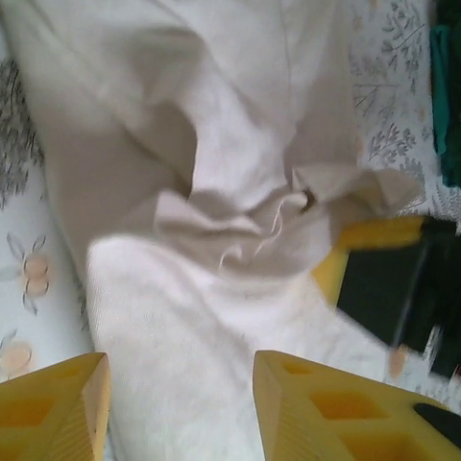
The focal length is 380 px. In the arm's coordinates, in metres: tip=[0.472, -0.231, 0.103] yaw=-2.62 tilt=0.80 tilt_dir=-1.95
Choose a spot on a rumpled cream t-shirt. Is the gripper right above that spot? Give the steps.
Rumpled cream t-shirt: pixel (181, 289)
Where the gripper would land: (59, 316)
Error right in the picture ≈ 0.052 m
Error up in the picture ≈ 0.008 m
Picture right, in the arm's axes = (cos(yaw), sin(yaw)) = (cos(-2.62), sin(-2.62)) = (-0.867, -0.498)
Picture up, in the arm's axes = (-sin(yaw), cos(yaw)) = (0.498, -0.867)
Move = error right * picture right + error up * picture up = 0.052 * (-0.867, -0.498) + 0.008 * (0.498, -0.867) = (-0.041, -0.033) m
Goal = tip + move = (0.472, -0.231) + (-0.041, -0.033) = (0.431, -0.264) m
Length of the move = sqrt((-0.041)^2 + (-0.033)^2) = 0.053 m
Lined up (within 0.02 m)? 0.053 >= 0.02, so no
